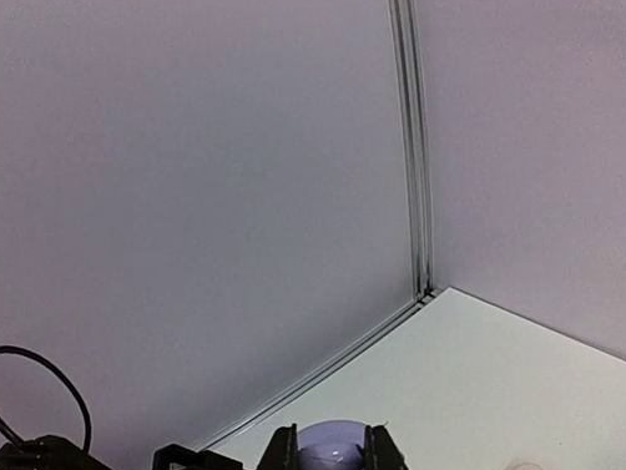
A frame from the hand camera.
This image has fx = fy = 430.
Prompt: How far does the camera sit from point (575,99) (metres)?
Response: About 0.479 m from the camera.

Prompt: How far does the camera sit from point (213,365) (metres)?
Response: About 0.607 m from the camera.

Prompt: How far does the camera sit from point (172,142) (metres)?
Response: About 0.484 m from the camera.

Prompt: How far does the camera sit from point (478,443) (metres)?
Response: About 0.495 m from the camera.

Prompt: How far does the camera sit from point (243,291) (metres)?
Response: About 0.608 m from the camera.

